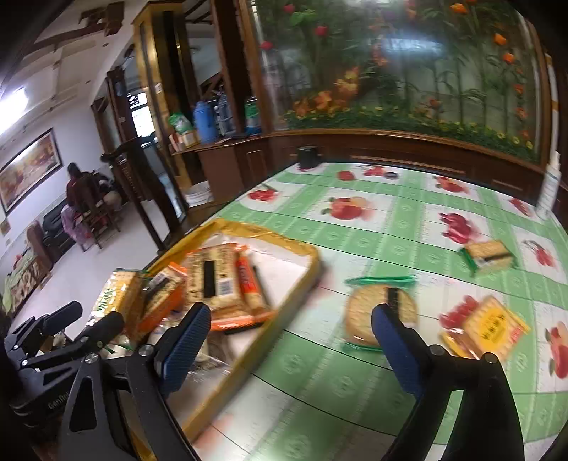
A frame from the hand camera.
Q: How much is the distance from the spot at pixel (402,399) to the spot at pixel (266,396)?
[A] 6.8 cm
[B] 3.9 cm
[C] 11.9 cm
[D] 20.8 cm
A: [C] 11.9 cm
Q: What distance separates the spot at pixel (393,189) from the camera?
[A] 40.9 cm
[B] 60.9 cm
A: [A] 40.9 cm
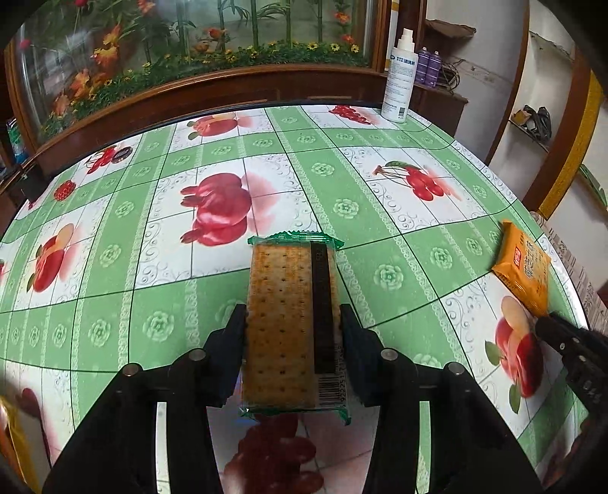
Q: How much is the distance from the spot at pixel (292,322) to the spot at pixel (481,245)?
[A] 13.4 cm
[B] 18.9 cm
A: [B] 18.9 cm
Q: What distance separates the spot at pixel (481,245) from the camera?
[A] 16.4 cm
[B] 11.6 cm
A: [A] 16.4 cm
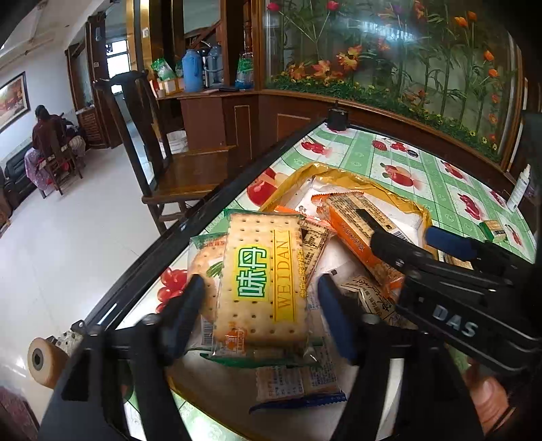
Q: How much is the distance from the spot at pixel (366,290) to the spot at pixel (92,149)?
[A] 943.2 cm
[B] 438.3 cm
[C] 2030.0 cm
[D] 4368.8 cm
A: [B] 438.3 cm
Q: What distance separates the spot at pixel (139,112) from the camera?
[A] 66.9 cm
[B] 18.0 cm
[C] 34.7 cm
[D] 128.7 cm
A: [A] 66.9 cm
